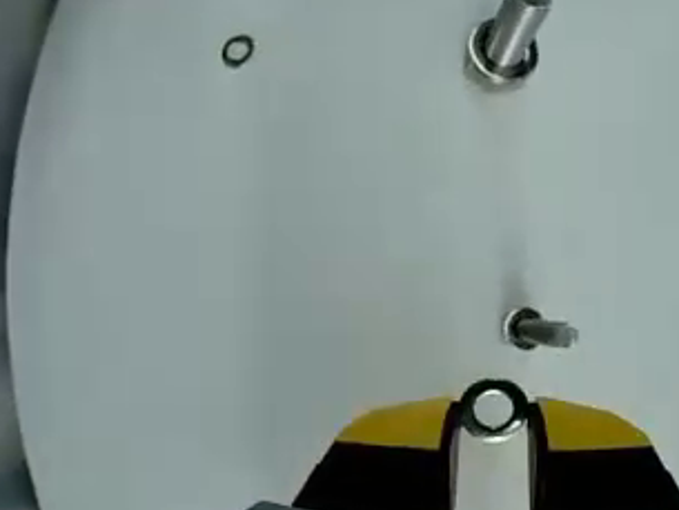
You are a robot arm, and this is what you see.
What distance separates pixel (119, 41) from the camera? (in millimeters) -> 242 millimeters.
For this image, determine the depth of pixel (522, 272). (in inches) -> 8.1 inches.
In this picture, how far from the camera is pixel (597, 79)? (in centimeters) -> 20.9 centimeters.
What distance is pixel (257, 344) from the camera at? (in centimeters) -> 21.5 centimeters.
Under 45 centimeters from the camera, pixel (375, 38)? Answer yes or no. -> Yes.
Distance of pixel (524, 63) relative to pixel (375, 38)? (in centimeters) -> 7.7 centimeters.
